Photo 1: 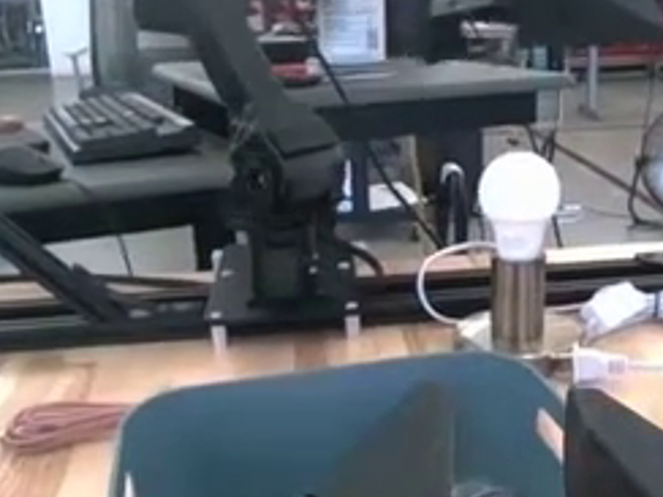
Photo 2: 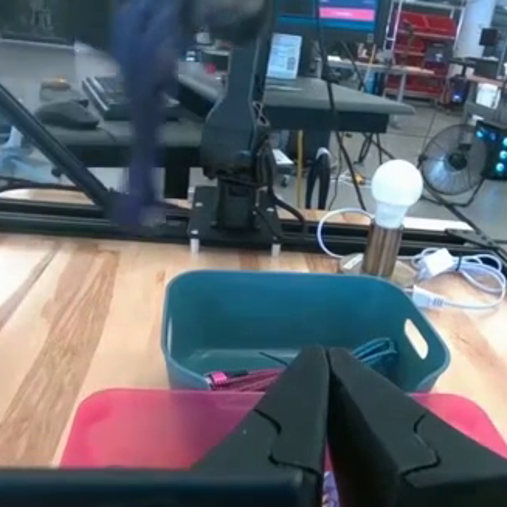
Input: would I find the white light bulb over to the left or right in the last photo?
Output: right
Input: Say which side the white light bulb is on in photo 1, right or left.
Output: right
